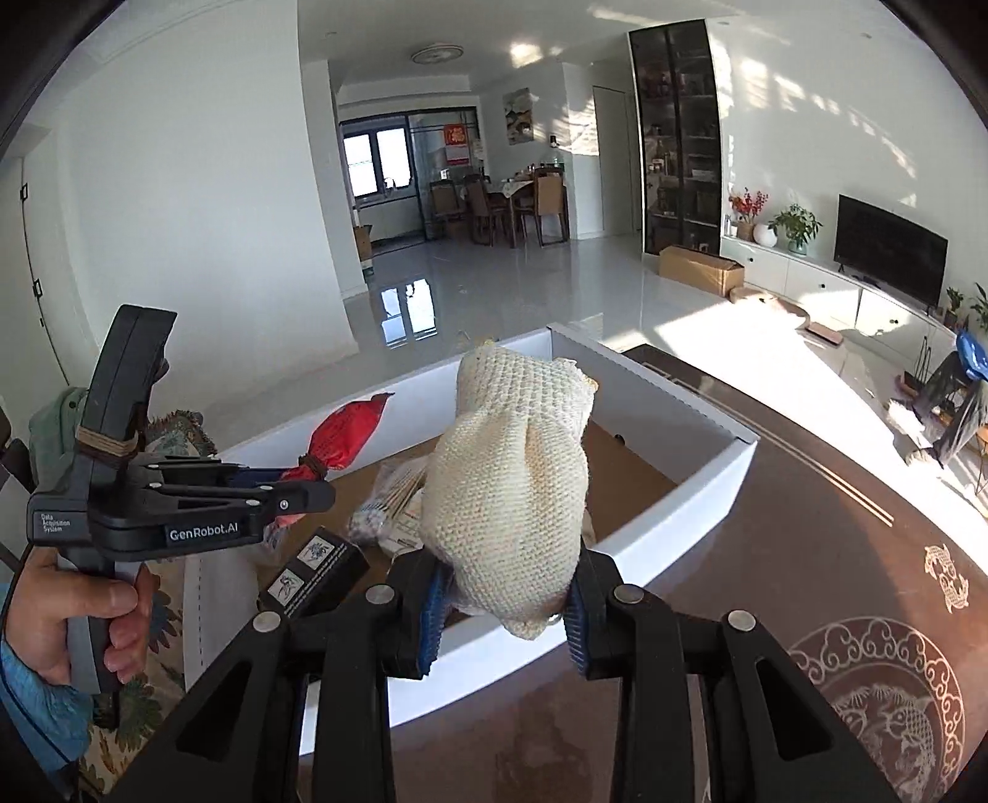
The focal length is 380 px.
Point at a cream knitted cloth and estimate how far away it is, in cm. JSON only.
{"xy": [506, 486], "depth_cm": 9.8}
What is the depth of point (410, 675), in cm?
6.9
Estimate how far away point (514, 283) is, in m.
2.856
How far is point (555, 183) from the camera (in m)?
3.511
